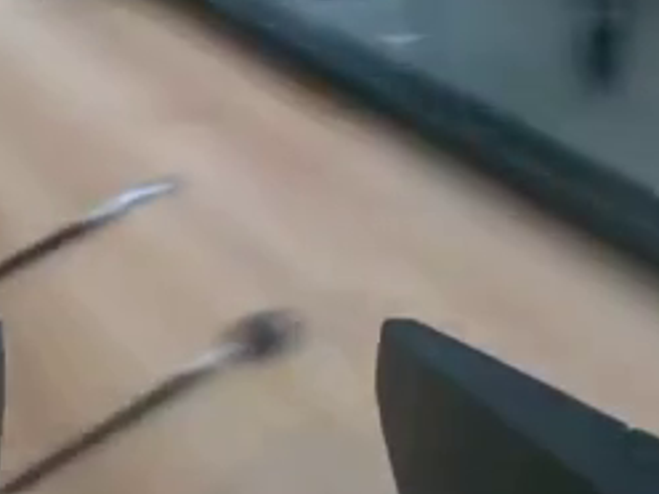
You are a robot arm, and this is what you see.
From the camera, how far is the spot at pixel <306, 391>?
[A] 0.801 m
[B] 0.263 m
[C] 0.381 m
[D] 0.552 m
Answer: [C]
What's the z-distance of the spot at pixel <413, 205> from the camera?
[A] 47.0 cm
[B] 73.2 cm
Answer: [A]
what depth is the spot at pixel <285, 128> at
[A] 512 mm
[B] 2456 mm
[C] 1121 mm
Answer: [A]
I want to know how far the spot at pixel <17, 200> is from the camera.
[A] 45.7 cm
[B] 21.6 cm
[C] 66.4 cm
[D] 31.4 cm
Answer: [A]
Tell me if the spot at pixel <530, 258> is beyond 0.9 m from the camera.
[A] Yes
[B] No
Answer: [B]
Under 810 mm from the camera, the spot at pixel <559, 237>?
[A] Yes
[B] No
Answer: [A]
